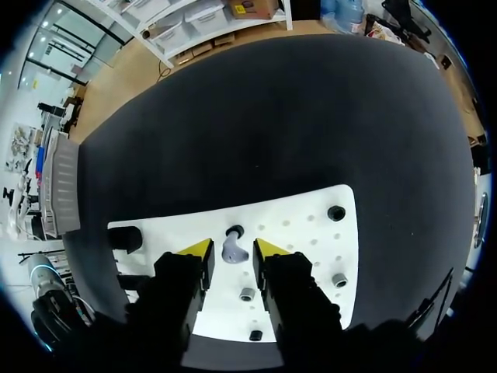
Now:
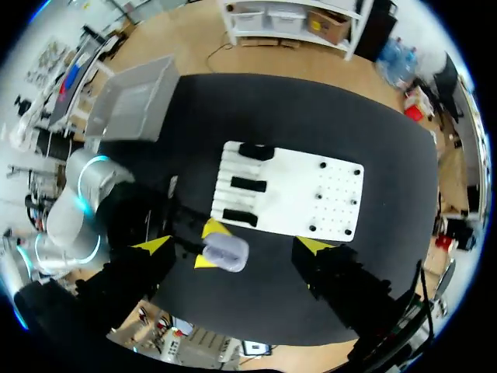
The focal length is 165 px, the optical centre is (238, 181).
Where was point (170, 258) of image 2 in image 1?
on the gripper
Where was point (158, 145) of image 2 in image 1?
[82, 234]
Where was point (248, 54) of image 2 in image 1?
hidden
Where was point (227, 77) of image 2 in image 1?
[103, 126]
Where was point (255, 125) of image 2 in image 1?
[126, 186]
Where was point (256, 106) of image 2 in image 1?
[123, 153]
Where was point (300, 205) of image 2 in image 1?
[221, 306]
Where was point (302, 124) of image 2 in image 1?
[179, 151]
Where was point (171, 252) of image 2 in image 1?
on the gripper
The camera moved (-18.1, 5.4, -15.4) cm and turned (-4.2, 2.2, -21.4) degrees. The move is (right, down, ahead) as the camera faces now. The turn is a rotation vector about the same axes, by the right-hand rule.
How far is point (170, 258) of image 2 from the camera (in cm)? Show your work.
In image 1: it moves with the camera, so can't triangulate
Depth by eye ≈ 9.9 cm
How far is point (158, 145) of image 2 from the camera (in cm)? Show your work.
In image 1: (82, 234)
Lens distortion: too large to triangulate
Depth by eye ≈ 37.4 cm
